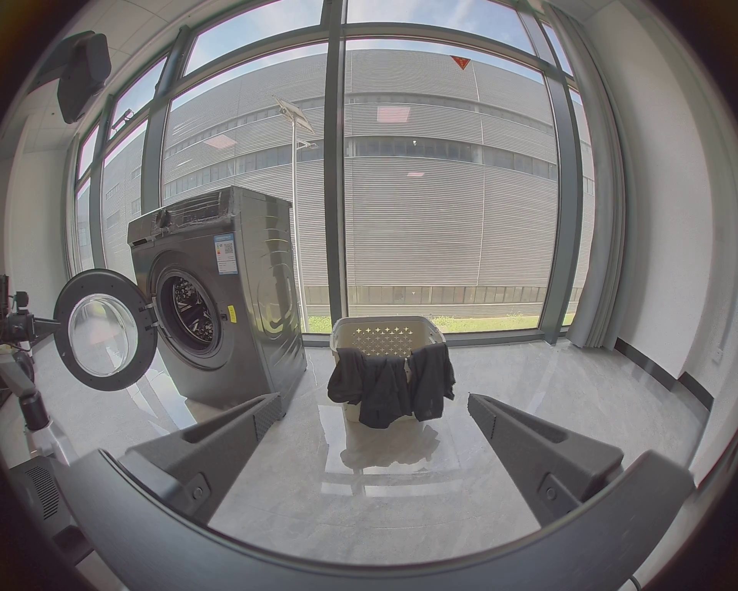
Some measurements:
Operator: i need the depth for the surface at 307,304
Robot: Around 1.181 meters.
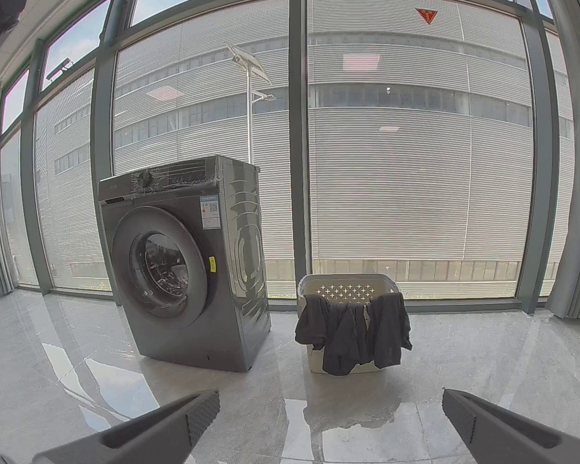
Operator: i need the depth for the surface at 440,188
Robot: Around 1.169 meters.
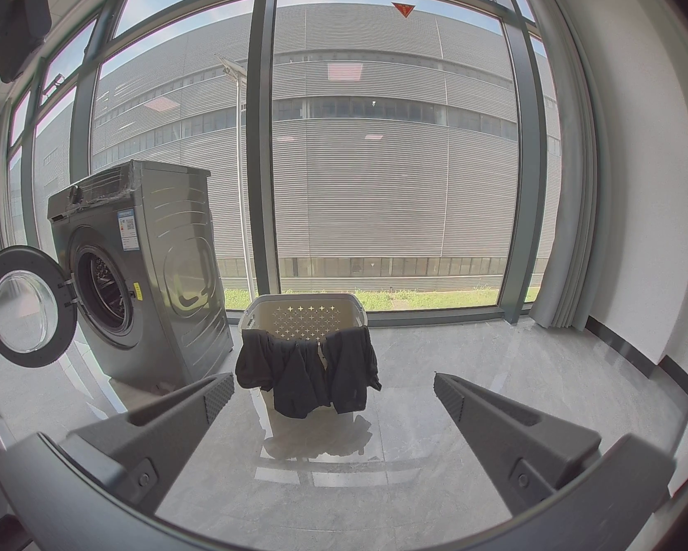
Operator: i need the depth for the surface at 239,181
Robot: Around 0.911 meters.
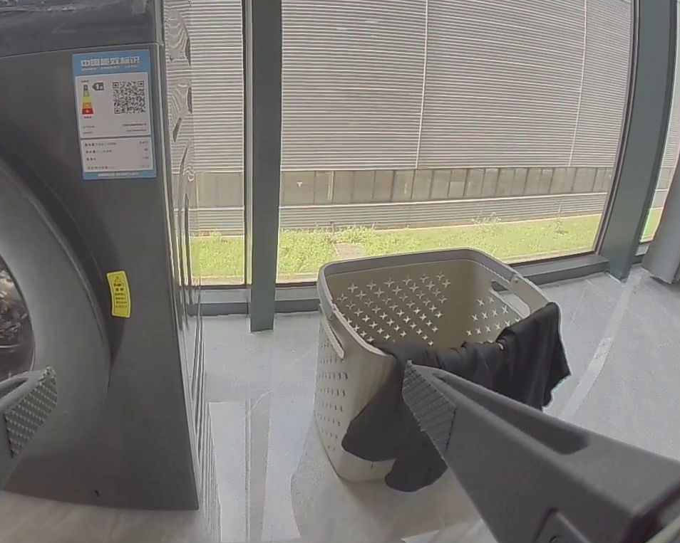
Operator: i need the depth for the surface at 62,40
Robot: Around 0.189 meters.
